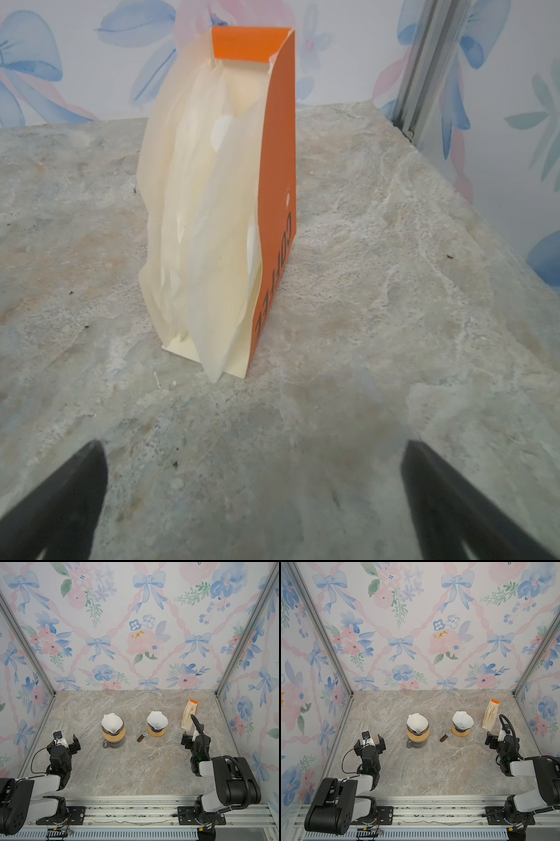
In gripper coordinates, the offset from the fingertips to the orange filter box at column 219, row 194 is 0.6 inches to the left, 2.2 inches up and 3.3 inches forward.
